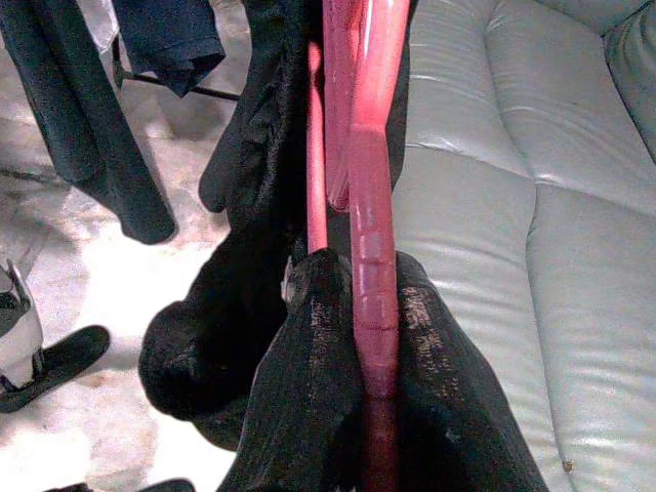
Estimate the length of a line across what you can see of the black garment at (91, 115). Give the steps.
True size ≈ 10.3 cm
Edges: (44, 137), (118, 104)
Apparent size = √((118 - 44)² + (137 - 104)²) = 81 px
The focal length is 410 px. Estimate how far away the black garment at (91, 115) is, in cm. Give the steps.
Distance from the camera = focal length × true size / apparent size = 410 × 10.3 / 81 = 52.1 cm
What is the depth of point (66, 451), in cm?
62.9
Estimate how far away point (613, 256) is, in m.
0.518
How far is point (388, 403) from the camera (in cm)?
6.1
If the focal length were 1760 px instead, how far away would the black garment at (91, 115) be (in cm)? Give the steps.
Distance from the camera = focal length × true size / apparent size = 1760 × 10.3 / 81 = 223.8 cm
